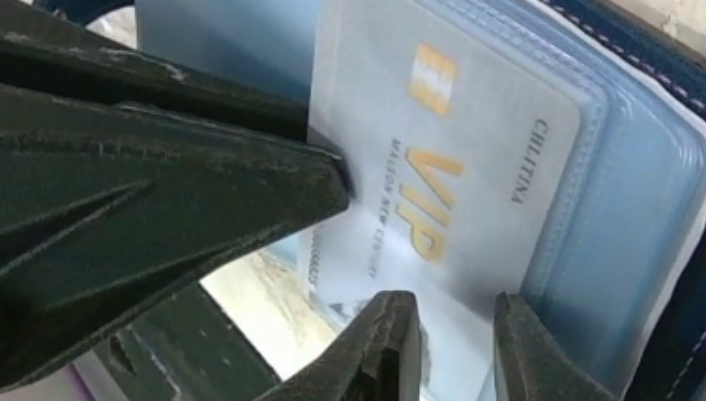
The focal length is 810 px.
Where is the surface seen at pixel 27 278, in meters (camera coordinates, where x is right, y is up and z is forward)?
(-0.061, -0.015, 0.165)

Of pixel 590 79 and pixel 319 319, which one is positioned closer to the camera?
pixel 590 79

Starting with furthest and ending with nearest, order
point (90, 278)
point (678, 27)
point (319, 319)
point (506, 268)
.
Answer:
1. point (319, 319)
2. point (90, 278)
3. point (506, 268)
4. point (678, 27)

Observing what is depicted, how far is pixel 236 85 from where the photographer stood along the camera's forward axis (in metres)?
0.166

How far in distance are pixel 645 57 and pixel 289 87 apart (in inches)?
3.16

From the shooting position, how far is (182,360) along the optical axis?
1.052 ft

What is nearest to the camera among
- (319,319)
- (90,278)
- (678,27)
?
(678,27)

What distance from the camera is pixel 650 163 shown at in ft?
0.362

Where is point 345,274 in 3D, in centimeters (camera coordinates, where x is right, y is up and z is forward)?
(-0.1, -1.6, 17.9)

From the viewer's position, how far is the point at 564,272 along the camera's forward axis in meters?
0.131

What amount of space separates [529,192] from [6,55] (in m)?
0.092

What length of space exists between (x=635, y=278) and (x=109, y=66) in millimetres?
99

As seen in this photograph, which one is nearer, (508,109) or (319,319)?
(508,109)

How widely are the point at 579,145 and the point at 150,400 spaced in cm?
28.9

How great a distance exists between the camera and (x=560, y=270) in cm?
13.2

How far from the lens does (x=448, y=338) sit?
165 mm

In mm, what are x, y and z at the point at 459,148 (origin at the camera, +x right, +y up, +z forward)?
(19, 9, 139)

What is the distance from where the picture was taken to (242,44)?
174 mm

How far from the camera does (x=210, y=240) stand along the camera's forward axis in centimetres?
16.4

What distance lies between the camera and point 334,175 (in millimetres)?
160

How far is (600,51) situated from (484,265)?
0.048 m

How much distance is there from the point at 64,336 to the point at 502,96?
9.9 cm

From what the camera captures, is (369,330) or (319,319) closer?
(369,330)
